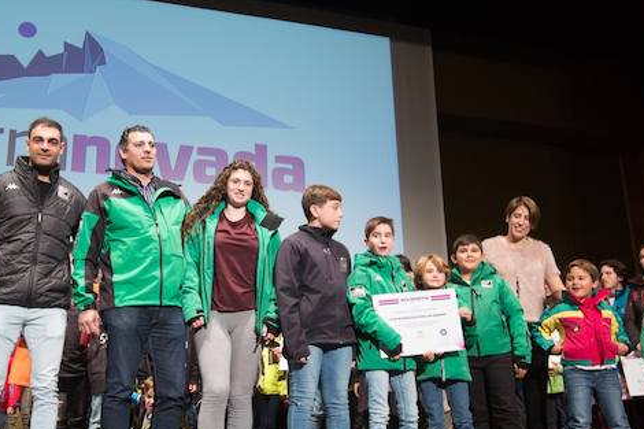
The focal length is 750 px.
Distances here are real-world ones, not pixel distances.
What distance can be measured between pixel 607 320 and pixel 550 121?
5948 mm

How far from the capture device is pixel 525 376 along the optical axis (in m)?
4.49

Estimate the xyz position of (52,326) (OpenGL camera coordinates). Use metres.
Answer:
(-1.21, -0.51, -3.25)

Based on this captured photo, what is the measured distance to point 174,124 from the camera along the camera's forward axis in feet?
22.3

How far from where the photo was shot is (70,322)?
5.15 metres

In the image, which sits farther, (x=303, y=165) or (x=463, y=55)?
(x=463, y=55)

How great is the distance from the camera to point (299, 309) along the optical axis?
370 cm

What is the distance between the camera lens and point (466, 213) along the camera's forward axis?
31.9 ft

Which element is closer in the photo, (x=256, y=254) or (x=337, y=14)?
(x=256, y=254)

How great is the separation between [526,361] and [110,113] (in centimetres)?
420

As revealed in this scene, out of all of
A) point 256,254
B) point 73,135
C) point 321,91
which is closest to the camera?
point 256,254

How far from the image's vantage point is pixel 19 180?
3.35 m

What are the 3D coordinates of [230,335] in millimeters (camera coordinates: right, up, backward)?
(-437, -576, -3517)

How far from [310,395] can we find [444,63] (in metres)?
6.71

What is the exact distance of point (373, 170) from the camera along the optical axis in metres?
7.63

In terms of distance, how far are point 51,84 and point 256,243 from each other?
371 cm

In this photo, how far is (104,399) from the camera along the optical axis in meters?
3.22

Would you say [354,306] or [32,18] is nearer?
[354,306]

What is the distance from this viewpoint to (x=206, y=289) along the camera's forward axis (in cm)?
349

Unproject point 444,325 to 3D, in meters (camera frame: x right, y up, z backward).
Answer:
(0.65, -0.60, -4.06)

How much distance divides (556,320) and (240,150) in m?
3.53

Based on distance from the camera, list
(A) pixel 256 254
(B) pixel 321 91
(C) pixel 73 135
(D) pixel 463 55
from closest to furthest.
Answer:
(A) pixel 256 254, (C) pixel 73 135, (B) pixel 321 91, (D) pixel 463 55

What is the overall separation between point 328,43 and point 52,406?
5.52 meters
